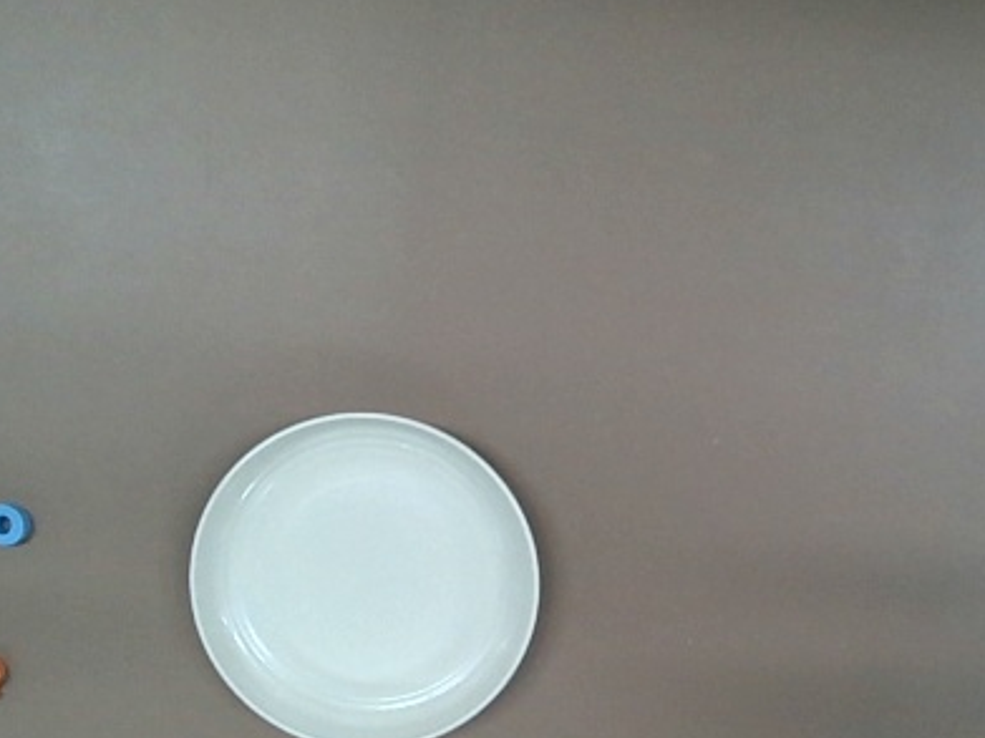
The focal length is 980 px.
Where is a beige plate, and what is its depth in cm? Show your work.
Position in the image: (361, 583)
Endpoints: (190, 581), (540, 581)
Size in pixels = 540 - 190 = 350 px
Physical size: about 20.0 cm
Distance from the camera = focal length * physical size / size in pixels = 980 * 20.0 / 350 = 56.0 cm
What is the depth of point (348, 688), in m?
0.58
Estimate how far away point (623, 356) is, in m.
0.56
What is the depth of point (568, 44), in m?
0.54
